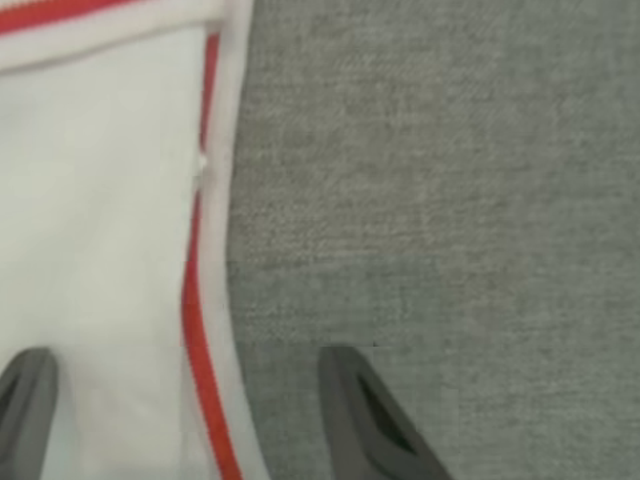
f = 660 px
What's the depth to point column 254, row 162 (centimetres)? 10.9 centimetres
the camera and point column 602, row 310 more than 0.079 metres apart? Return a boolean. true
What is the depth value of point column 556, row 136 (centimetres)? 11.7 centimetres
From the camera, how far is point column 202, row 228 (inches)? 4.1 inches
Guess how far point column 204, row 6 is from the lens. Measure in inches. 3.7 inches
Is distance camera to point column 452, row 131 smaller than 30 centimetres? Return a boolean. true
